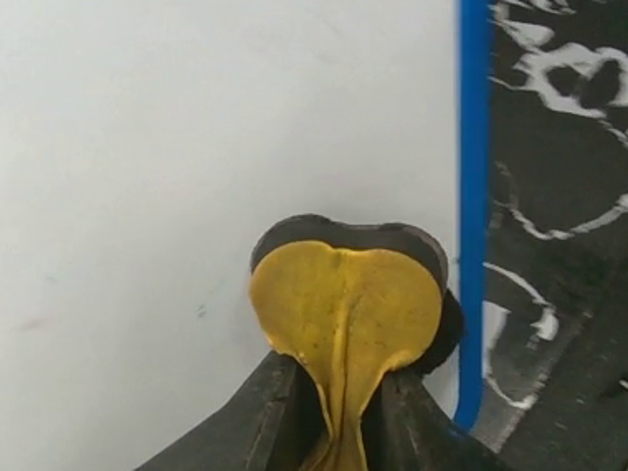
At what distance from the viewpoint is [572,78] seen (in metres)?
0.202

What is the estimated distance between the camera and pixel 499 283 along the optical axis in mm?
188

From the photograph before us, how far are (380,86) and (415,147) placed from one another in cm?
2.1

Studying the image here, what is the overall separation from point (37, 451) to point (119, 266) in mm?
53

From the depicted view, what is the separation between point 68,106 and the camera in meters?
0.213

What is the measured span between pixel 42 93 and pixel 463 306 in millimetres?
136

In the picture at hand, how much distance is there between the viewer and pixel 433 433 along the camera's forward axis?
0.097m

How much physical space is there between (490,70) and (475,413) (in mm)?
96

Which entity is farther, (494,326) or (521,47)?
(521,47)

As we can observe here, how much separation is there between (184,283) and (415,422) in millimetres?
110

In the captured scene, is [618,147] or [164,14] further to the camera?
[164,14]

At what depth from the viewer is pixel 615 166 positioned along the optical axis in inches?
7.64

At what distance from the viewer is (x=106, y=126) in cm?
21.2

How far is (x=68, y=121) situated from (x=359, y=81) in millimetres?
85

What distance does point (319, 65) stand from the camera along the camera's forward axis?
0.212 m

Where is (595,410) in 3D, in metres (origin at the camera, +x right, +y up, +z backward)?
(0.073, -0.046, -0.179)

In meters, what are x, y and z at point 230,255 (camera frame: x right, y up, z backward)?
(-0.023, -0.006, -0.200)

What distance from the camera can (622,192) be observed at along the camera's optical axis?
0.192m

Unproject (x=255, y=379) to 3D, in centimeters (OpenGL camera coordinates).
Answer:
(-1.0, -2.6, -12.7)

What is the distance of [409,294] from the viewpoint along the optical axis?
0.406ft
